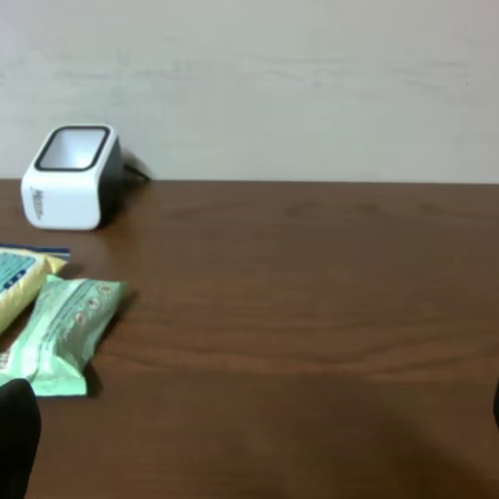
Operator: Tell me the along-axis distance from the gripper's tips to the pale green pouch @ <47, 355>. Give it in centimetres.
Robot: 15.7
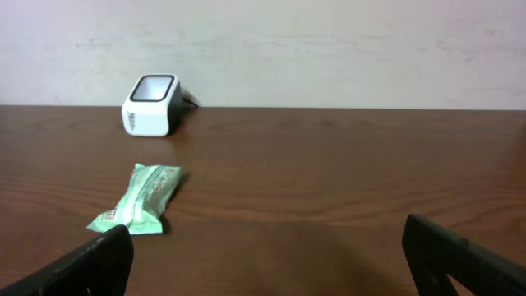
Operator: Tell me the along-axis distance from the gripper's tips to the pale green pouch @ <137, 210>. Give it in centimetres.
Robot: 15.7
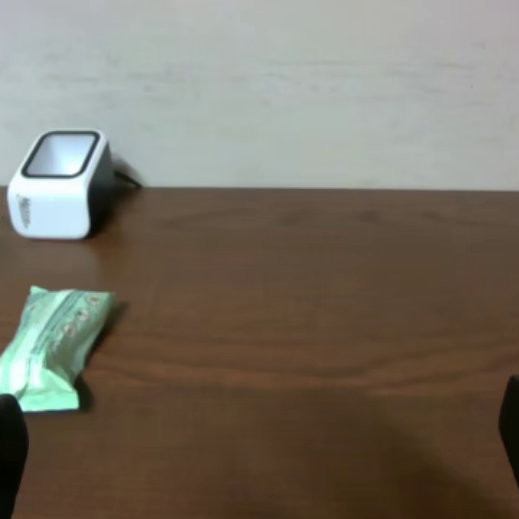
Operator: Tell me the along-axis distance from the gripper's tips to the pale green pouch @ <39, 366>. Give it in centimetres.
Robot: 15.8
